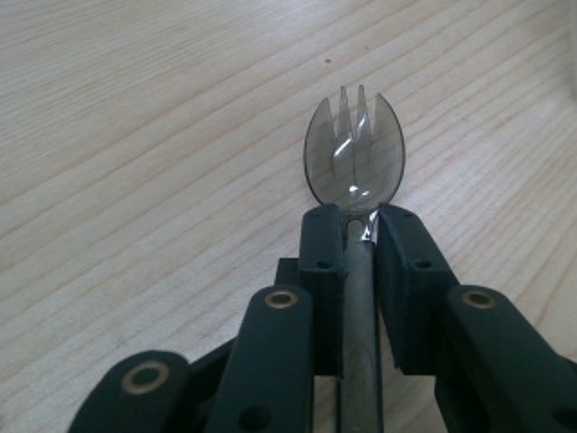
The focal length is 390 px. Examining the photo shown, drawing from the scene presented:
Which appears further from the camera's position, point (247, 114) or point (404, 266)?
point (247, 114)

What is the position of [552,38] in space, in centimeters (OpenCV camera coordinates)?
(10.6, -7.2, 14.9)

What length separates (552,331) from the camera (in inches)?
4.11

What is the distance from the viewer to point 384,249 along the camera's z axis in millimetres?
90

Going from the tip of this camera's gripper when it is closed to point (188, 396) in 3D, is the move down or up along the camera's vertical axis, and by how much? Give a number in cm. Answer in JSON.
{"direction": "down", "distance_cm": 1.9}

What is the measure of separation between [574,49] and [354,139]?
0.095 meters

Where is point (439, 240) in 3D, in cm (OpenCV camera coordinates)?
(4.7, 0.8, 11.8)

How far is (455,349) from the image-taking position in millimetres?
65

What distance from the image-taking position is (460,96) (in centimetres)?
14.0

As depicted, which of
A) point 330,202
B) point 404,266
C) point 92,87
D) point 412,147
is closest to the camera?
point 404,266

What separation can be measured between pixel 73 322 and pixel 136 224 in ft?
0.108

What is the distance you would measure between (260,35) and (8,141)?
0.329ft

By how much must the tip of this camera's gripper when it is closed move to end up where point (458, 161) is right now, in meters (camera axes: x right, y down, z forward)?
(0.040, -0.026, 0.017)

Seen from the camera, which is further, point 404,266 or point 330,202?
point 330,202

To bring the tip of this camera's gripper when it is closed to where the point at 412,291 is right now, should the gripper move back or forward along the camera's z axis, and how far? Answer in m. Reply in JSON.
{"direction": "back", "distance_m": 0.040}

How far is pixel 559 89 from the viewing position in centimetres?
13.8

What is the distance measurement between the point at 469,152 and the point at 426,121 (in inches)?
0.74

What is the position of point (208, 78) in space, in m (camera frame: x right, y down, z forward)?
(-0.030, -0.052, 0.151)

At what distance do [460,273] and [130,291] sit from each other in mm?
98

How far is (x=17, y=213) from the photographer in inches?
5.22

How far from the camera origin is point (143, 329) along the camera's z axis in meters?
0.114

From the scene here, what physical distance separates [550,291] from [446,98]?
0.246 ft

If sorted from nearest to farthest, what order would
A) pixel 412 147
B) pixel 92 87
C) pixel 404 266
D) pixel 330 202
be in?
pixel 404 266
pixel 330 202
pixel 412 147
pixel 92 87

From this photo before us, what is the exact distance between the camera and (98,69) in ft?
0.514

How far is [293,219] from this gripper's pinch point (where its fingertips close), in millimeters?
21

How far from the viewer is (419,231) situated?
0.281ft

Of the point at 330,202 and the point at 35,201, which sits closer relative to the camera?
the point at 330,202
